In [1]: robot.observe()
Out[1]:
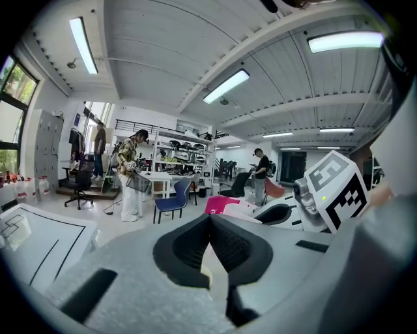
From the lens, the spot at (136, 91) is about 2.0 meters away.
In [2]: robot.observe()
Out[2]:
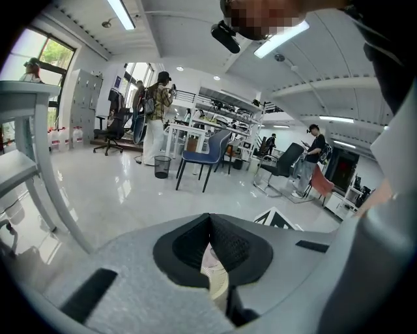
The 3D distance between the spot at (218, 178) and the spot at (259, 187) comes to 0.9 meters.
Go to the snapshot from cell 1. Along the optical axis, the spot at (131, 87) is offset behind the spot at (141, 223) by 0.5 meters.
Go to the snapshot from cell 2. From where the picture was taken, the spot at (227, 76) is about 2.4 meters away.
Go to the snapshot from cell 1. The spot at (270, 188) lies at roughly 2.7 meters from the camera.
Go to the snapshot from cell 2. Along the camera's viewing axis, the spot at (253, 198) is 1.4 meters out.
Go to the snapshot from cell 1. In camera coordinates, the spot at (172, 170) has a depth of 2.9 meters.
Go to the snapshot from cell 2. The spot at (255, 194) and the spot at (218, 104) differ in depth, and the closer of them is the spot at (255, 194).
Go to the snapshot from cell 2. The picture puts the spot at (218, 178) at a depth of 1.8 meters.
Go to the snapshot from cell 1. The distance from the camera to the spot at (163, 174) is 2.1 meters.
